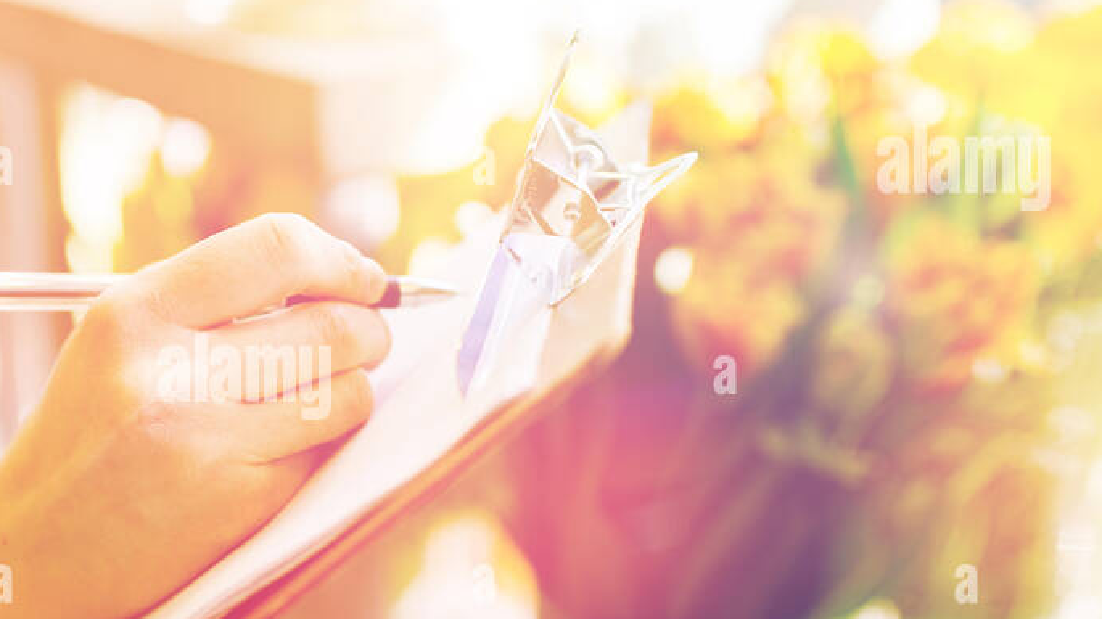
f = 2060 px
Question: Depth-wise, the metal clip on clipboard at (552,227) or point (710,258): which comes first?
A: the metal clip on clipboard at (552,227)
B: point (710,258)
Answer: A

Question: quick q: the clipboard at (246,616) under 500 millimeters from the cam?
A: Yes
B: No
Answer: A

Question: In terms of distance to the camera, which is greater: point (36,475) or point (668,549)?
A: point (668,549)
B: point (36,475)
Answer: A

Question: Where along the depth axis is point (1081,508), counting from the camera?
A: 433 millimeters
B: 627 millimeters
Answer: B

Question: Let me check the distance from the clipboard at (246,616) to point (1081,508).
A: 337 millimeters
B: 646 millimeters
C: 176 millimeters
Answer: A

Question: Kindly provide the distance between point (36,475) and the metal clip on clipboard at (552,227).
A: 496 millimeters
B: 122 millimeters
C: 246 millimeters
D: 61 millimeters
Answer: B

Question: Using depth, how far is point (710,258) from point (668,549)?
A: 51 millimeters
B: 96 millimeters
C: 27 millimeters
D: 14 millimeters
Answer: B

